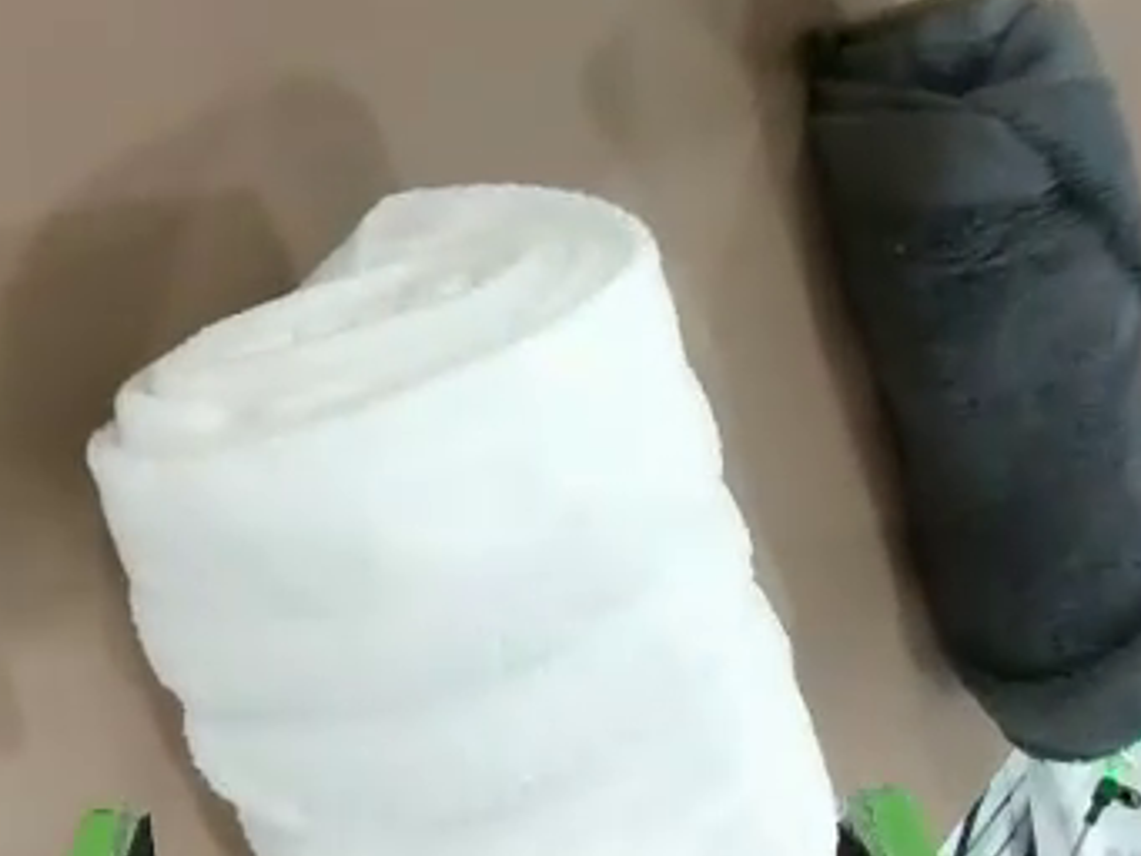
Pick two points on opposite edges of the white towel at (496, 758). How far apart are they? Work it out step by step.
Actual size ≈ 8.7 cm
Edge pixels: (244, 841), (791, 662)
Size in pixels = √((791 − 244)² + (841 − 662)²) = 576 px
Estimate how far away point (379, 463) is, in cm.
13.7
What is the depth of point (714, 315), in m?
0.266
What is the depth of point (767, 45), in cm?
27.2
